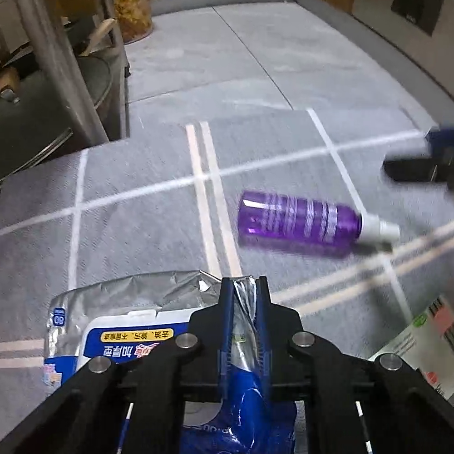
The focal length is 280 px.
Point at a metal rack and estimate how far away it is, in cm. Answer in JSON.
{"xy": [54, 39], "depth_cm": 17.3}
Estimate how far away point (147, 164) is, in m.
0.245
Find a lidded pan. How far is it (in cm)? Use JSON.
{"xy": [31, 126], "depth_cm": 28.8}
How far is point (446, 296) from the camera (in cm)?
18.2
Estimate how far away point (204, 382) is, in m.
0.064
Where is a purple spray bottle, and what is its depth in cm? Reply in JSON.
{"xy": [298, 224], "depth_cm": 18.8}
